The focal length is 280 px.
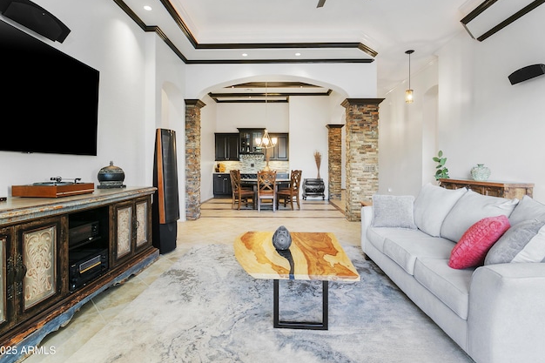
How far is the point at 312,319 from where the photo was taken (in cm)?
197

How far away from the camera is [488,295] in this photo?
1317mm

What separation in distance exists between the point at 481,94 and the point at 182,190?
18.0ft

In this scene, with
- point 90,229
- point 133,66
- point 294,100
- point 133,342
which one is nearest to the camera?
point 133,342

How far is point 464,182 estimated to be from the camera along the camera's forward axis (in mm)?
4322

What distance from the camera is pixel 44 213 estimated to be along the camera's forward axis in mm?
1728

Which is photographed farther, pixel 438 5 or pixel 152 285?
pixel 438 5

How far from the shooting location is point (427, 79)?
20.3ft

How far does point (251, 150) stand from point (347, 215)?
186 inches

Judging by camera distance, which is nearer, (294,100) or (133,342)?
(133,342)

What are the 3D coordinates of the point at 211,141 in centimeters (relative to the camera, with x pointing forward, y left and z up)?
(934, 204, 133)

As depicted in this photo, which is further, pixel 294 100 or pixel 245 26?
pixel 294 100

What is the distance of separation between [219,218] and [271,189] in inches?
58.7

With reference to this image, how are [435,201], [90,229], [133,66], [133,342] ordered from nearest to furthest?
1. [133,342]
2. [90,229]
3. [435,201]
4. [133,66]

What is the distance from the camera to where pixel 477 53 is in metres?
4.42

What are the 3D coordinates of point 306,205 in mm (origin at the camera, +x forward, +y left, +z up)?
(7808, -928, -677)

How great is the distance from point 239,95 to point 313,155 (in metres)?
3.06

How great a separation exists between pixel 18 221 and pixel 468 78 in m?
5.86

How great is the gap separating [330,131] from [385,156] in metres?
1.84

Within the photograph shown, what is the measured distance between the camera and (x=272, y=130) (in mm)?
9797

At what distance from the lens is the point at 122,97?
3.60 meters

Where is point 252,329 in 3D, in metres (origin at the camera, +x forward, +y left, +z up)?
(1.85, 0.13, -0.98)

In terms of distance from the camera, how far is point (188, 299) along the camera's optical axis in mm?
2298
